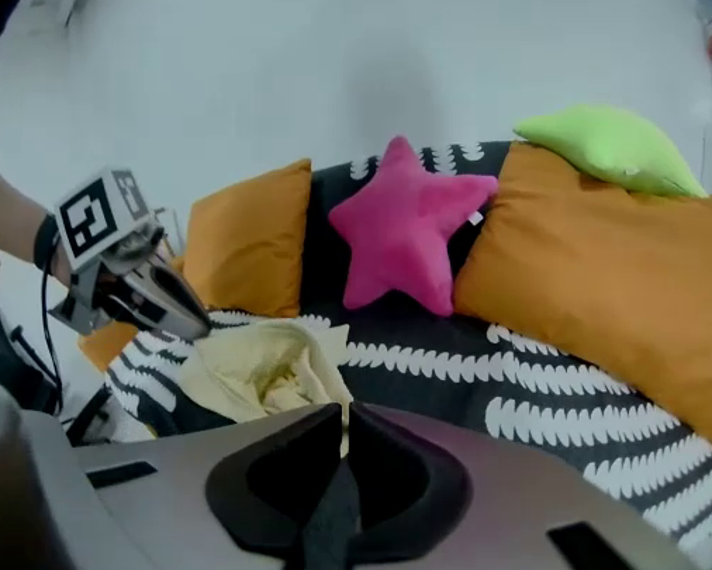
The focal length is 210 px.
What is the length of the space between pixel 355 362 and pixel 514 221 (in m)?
0.34

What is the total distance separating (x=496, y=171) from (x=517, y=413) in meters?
0.46

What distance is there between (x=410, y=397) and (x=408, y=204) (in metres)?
0.31

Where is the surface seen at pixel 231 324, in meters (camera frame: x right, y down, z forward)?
(-0.316, 0.098, 0.486)

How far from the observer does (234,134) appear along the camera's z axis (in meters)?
0.59

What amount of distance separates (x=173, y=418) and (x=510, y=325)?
23.50 inches

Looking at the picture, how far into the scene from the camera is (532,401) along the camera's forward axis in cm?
19.8

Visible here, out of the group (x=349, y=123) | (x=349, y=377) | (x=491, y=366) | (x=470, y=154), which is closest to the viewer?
(x=491, y=366)

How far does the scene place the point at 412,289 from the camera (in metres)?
0.39

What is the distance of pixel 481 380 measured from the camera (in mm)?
238

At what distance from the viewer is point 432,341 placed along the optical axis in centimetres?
32.6

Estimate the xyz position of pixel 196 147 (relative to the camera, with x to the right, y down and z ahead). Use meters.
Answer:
(-0.622, -0.561, 0.643)

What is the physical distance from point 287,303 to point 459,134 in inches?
23.46

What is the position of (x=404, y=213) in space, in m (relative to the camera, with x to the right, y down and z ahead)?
(0.085, -0.125, 0.362)

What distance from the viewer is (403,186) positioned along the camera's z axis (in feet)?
1.21

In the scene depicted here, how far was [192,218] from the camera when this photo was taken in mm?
627

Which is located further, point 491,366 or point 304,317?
point 304,317

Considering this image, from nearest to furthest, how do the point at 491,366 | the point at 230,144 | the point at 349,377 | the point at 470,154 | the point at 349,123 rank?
1. the point at 491,366
2. the point at 349,377
3. the point at 470,154
4. the point at 349,123
5. the point at 230,144

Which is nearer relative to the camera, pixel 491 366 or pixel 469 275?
pixel 491 366

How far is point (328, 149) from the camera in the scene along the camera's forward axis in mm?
563

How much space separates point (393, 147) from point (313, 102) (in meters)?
0.30

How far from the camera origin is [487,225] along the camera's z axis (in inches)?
13.55

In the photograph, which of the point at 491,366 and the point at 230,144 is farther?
the point at 230,144
